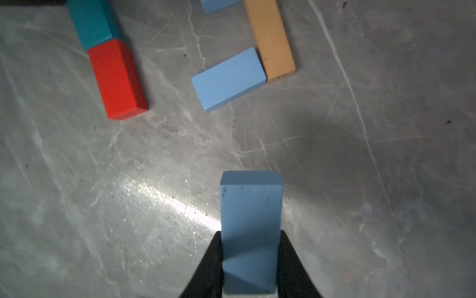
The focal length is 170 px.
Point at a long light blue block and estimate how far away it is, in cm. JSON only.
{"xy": [250, 189], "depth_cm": 7.4}
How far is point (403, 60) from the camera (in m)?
0.15
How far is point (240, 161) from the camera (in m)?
0.16
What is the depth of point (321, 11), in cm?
15.3
